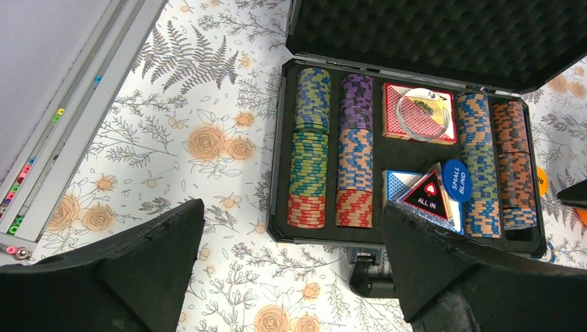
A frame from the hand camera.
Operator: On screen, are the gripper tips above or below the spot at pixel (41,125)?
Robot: below
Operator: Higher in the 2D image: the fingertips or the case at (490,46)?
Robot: the case at (490,46)
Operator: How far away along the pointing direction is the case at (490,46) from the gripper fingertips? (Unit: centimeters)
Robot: 25 centimeters
